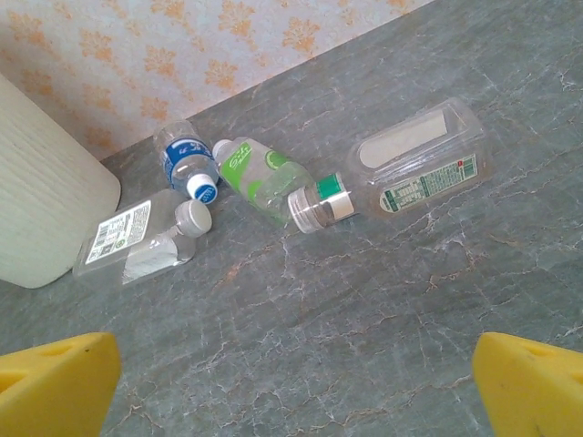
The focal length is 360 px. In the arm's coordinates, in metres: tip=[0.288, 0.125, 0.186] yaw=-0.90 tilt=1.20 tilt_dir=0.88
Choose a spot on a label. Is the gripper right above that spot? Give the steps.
Label: pixel (415, 190)
Going straight down, the gripper lands at: (433, 436)
Offset right in the image ≈ 0.032 m, after correcting for the viewing angle (in raw pixels, the point is left of the landing spot)
Offset up in the image ≈ 0.160 m
Image right, in the arm's axes = (cos(yaw), sin(yaw)) = (cos(-0.90), sin(-0.90)) = (0.622, -0.783)
Image up, in the arm's axes = (-sin(yaw), cos(yaw)) = (0.783, 0.622)
Move = offset right · image right + offset up · image up = 0.032 · (0.622, -0.783) + 0.160 · (0.783, 0.622) = (0.145, 0.074) m
Goal = tip + move = (0.288, 0.125) + (0.145, 0.074) = (0.433, 0.199) m
Distance to move = √(0.145² + 0.074²) = 0.163 m
Lined up (within 0.02 m)? 0.163 ≥ 0.02, so no
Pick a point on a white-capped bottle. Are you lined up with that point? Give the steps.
White-capped bottle: pixel (425, 158)
Going straight down, the gripper lands at: (433, 436)
Offset right in the image ≈ 0.046 m, after correcting for the viewing angle (in raw pixels, the point is left of the landing spot)
Offset up in the image ≈ 0.166 m
Image right, in the arm's axes = (cos(yaw), sin(yaw)) = (cos(-0.90), sin(-0.90)) = (0.622, -0.783)
Image up, in the arm's axes = (-sin(yaw), cos(yaw)) = (0.783, 0.622)
Move = offset right · image right + offset up · image up = 0.046 · (0.622, -0.783) + 0.166 · (0.783, 0.622) = (0.159, 0.067) m
Goal = tip + move = (0.288, 0.125) + (0.159, 0.067) = (0.447, 0.192) m
Distance to move = √(0.159² + 0.067²) = 0.173 m
Lined up (within 0.02 m)? 0.173 ≥ 0.02, so no
